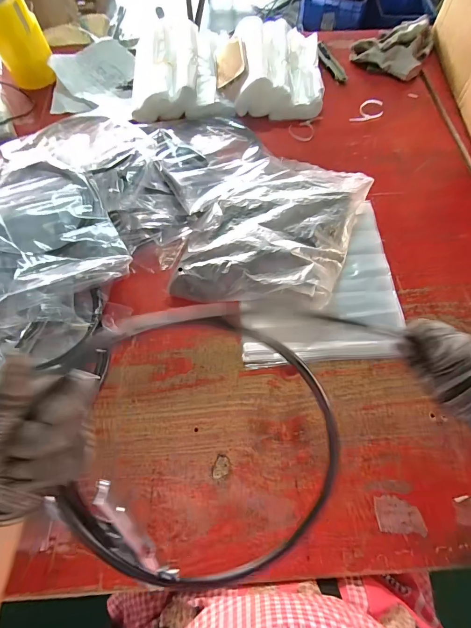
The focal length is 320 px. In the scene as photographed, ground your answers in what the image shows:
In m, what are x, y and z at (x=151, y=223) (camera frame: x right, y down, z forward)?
(-0.151, -0.164, 0.583)

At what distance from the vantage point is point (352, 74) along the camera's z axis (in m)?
0.807

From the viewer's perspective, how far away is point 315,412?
1.573 ft

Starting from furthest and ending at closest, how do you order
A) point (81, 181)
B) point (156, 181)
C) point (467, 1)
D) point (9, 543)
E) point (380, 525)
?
point (467, 1) → point (156, 181) → point (81, 181) → point (380, 525) → point (9, 543)

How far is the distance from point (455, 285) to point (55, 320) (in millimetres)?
674

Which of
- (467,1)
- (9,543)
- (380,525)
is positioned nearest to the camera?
(9,543)

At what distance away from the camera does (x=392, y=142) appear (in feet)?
2.328

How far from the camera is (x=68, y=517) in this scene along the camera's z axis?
248 mm

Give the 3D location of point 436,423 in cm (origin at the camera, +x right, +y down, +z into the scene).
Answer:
(29.0, 15.8, 46.6)

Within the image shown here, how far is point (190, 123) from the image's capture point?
0.748 m

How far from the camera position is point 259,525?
0.419m

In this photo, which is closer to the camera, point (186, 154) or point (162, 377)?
point (162, 377)

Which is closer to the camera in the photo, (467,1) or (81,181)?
(81,181)

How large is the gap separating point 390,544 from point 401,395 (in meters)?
0.193

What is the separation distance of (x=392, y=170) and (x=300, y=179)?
0.220m

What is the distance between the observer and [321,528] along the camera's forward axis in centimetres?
42.2

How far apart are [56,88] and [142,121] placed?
25.3 centimetres

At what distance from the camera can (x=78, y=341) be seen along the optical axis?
20.24 inches

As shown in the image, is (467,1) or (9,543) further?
(467,1)

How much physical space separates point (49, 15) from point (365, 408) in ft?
8.009

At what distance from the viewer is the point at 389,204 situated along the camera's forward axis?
25.38 inches

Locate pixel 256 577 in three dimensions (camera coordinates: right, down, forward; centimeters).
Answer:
(2.7, 32.9, 40.3)

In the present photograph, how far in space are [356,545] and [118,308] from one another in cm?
48.4
